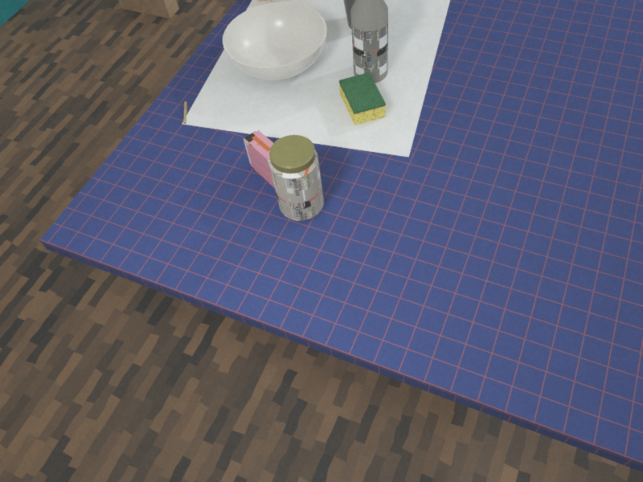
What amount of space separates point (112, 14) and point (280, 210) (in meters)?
2.340

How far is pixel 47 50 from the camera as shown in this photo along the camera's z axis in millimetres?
2689

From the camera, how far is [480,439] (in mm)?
1545

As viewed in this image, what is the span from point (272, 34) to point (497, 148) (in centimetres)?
50.7

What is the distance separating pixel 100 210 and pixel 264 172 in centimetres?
28.0

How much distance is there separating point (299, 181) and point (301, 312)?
18.6 cm

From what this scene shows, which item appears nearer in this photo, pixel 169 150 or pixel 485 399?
pixel 485 399

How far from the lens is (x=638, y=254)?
83.2cm

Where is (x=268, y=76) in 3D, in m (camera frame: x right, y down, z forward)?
(-0.096, -0.296, 1.057)

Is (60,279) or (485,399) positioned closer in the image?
(485,399)

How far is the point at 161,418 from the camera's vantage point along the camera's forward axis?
1652 millimetres

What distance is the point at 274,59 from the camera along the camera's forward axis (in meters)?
1.141

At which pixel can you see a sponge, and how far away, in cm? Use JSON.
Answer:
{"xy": [362, 98], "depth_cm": 101.5}

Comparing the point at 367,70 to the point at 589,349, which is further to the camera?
the point at 367,70

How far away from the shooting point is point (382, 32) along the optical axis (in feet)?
3.286

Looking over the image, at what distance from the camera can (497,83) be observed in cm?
105.6

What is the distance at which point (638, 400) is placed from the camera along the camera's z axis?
0.717m

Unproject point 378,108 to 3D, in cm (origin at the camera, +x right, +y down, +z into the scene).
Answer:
(9.9, -22.9, 100.8)
